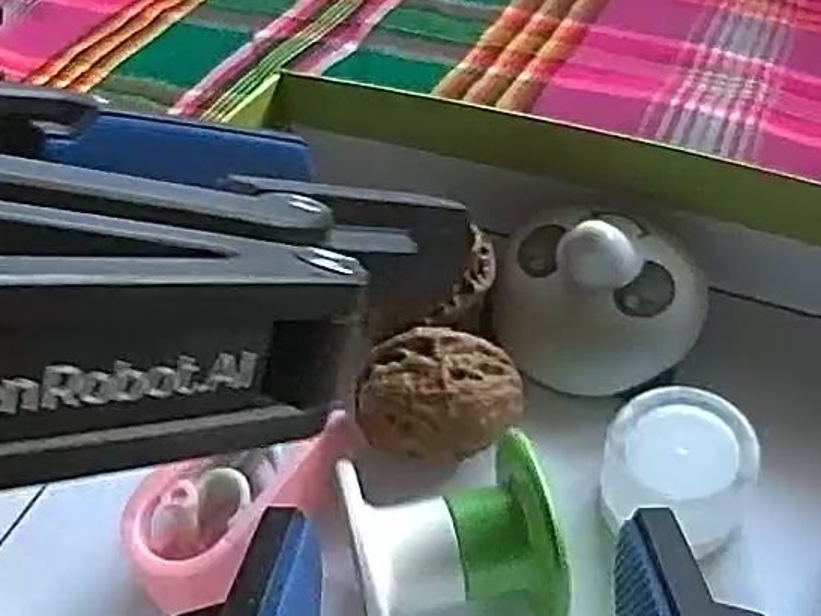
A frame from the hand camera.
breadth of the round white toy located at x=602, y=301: 4.2 cm
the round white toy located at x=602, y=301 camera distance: 17.7 cm
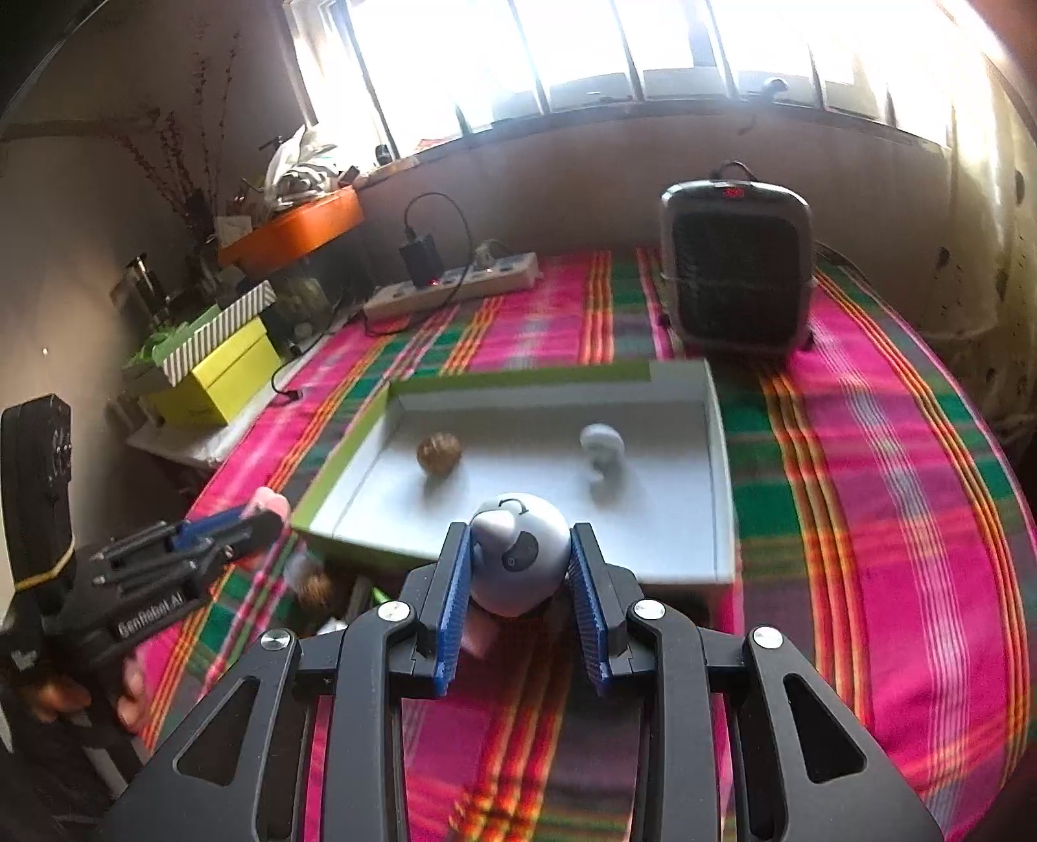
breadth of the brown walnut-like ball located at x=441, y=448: 3.0 cm
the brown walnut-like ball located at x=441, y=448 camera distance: 25.1 cm
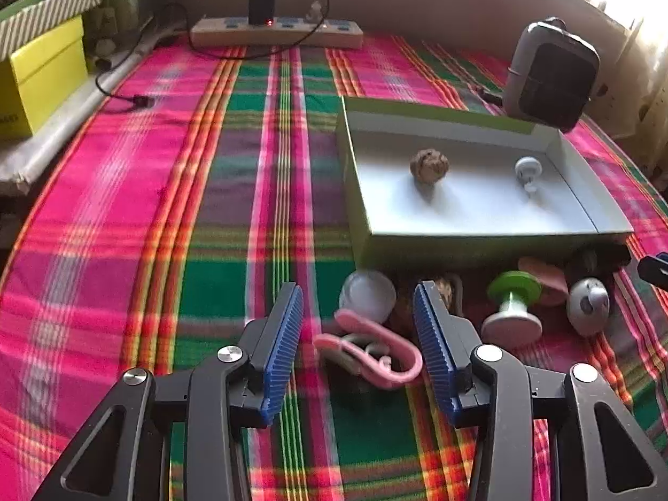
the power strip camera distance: 38.7 cm
